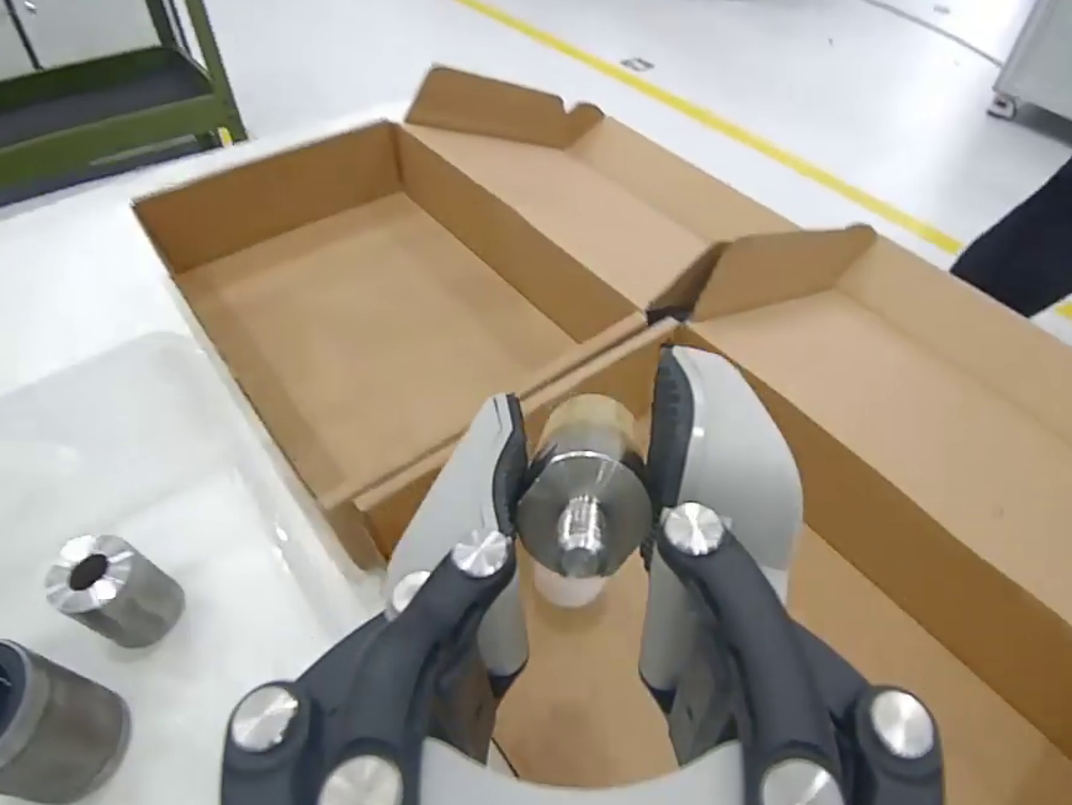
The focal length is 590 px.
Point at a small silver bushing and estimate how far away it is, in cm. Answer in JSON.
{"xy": [112, 589], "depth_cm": 25.3}
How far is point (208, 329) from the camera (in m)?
0.42
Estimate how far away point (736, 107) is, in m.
2.07
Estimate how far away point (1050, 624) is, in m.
0.26
